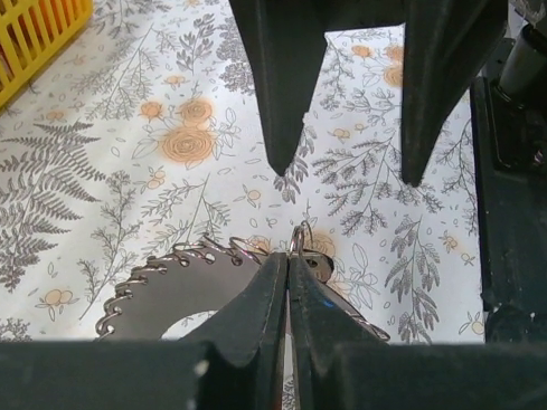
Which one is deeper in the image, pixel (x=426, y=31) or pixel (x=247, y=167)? pixel (x=247, y=167)
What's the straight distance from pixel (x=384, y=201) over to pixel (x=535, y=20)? 18.1 cm
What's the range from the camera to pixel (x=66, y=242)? 30.4 cm
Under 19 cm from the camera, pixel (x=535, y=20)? no
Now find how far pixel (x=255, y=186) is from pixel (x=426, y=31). 21.8 cm
